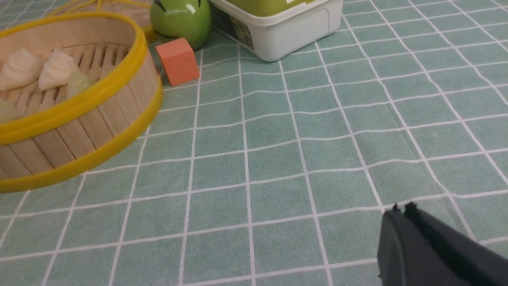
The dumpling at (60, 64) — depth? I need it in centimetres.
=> approximately 38.6 cm
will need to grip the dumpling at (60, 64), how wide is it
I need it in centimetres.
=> approximately 2.9 cm
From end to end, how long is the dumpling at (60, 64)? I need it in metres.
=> approximately 0.045 m
